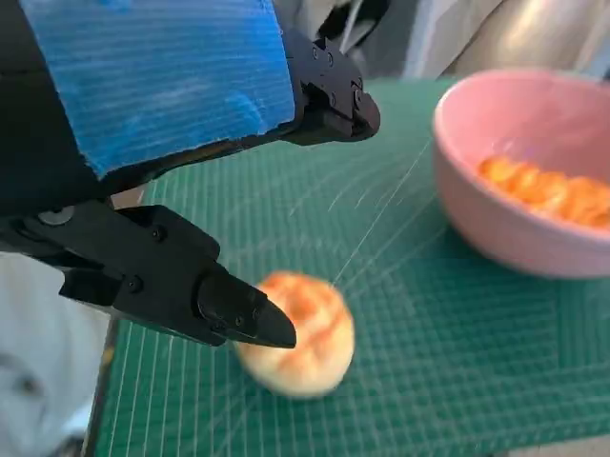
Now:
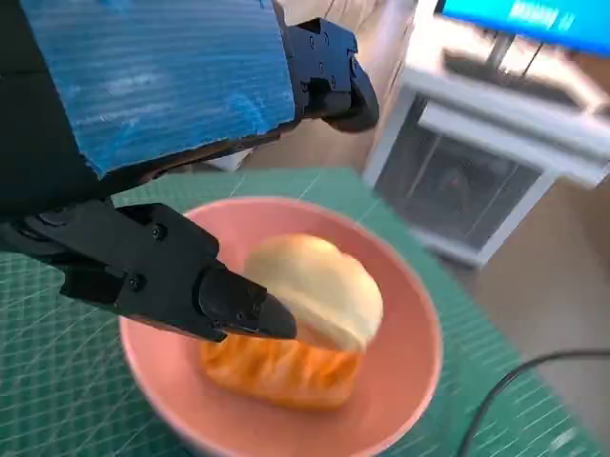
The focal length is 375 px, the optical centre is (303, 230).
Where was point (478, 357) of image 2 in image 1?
out of view
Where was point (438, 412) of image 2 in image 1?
out of view
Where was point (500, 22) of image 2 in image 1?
out of view
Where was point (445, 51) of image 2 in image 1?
out of view
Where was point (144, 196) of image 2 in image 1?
[376, 97]
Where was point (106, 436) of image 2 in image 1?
[387, 255]
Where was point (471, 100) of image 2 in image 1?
out of view
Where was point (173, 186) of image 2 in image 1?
[399, 89]
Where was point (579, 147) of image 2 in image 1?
out of view
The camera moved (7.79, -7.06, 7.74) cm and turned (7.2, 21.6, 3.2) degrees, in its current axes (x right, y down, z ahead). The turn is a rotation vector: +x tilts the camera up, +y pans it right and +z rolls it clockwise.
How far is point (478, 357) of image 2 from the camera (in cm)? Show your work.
Same point in image 1: out of view, so can't triangulate
Estimated depth ≈ 35.9 cm
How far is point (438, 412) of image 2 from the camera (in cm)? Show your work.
Same point in image 1: out of view, so can't triangulate
Estimated depth ≈ 30.5 cm
